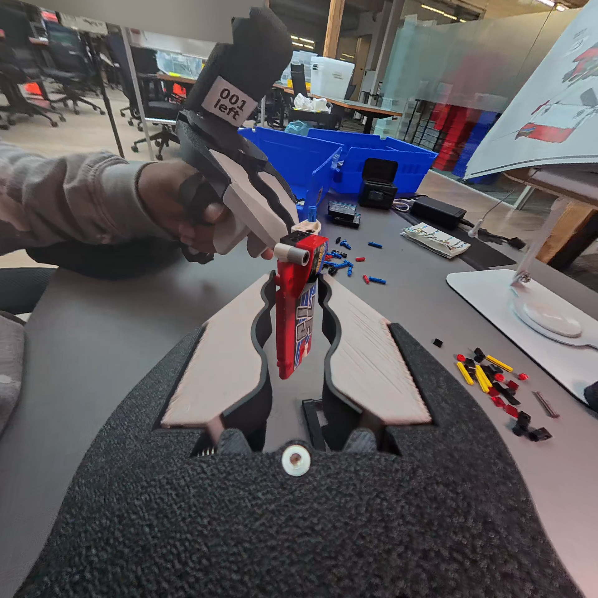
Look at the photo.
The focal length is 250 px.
The camera depth at the surface at 145,279 is twenty-nine centimetres.
Seen from the camera, the surface at 127,334 lies at a depth of twenty-three centimetres.
The depth of the surface at 92,72 is three hundred eighty-five centimetres.
Of the surface at 303,340 and the surface at 133,105, the more remote from the camera is the surface at 133,105.
As the crow flies, the surface at 133,105 to the surface at 92,72 is two hundred fifty-one centimetres.
The camera's distance to the surface at 20,58 comes out to two hundred eighty-two centimetres.
